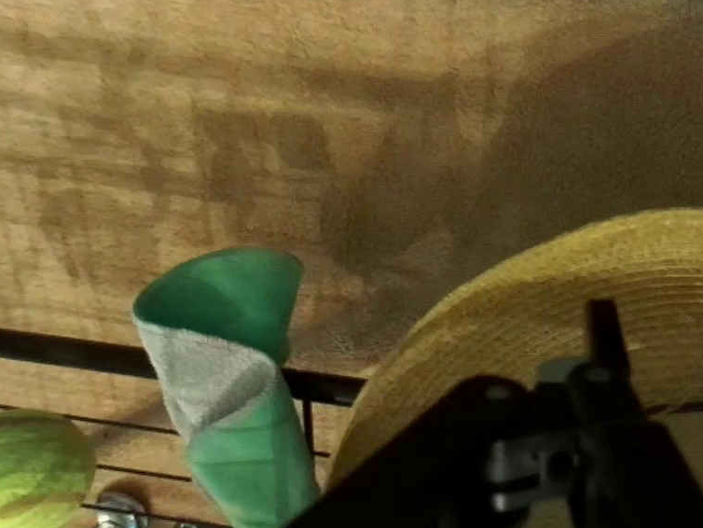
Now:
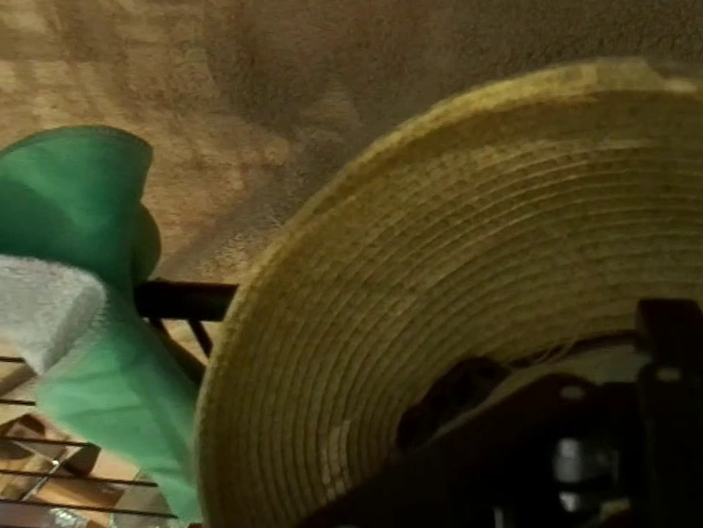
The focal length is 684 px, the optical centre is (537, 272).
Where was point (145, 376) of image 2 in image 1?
[285, 435]
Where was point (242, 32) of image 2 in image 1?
[356, 199]
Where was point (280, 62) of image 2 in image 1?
[378, 224]
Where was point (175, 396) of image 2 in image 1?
[300, 458]
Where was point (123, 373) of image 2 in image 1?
[271, 430]
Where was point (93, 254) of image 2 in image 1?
[260, 340]
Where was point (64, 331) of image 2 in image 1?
[227, 395]
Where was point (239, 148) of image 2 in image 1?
[321, 284]
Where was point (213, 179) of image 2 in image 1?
hidden
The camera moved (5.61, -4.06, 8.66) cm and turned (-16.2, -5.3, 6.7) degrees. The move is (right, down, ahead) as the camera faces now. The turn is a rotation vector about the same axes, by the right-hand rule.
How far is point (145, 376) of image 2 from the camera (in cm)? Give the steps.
In image 1: (285, 435)
Lens distortion: small
Corrected for the turn = (285, 435) rotated by (16.2, 5.3, -6.7) degrees = (370, 260)
Shift in x = 370 - 145 = 225 px
Pixels from centre = 370 - 537 = -167 px
Depth = (focal length * move right - pixels from centre * move ahead) / shift = (684 * 5.61 - (-167) * 8.66) / 225 = (3837.24 - (-1446.22)) / 225 = 5283.46 / 225 = 23.5 cm
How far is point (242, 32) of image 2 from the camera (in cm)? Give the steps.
In image 1: (356, 199)
Lens distortion: small
Corrected for the turn = (356, 199) rotated by (16.2, 5.3, -6.7) degrees = (393, 16)
Shift in x = 393 - 242 = 151 px
Pixels from centre = 393 - 537 = -144 px
Depth = (focal length * move right - pixels from centre * move ahead) / shift = (684 * 5.61 - (-144) * 8.66) / 151 = (3837.24 - (-1247.04)) / 151 = 5084.28 / 151 = 33.7 cm
